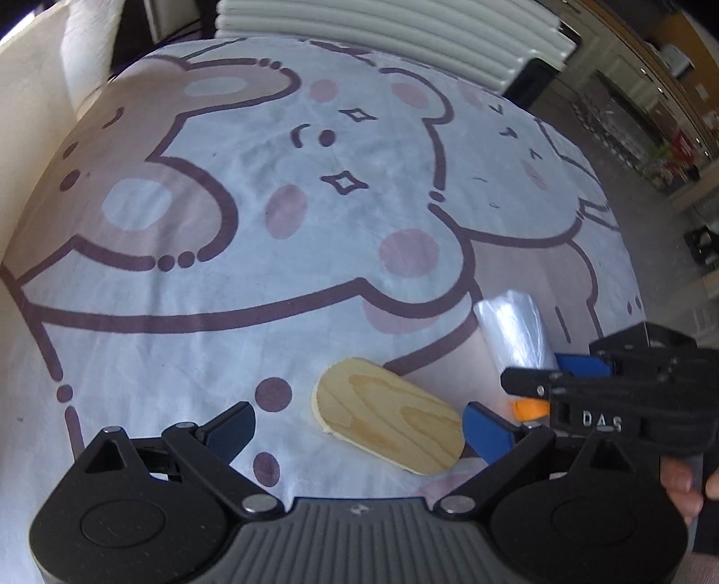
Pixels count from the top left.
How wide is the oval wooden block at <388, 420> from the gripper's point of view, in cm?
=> I'd say 4.4 centimetres.
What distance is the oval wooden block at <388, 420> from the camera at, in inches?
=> 6.8 inches or so.
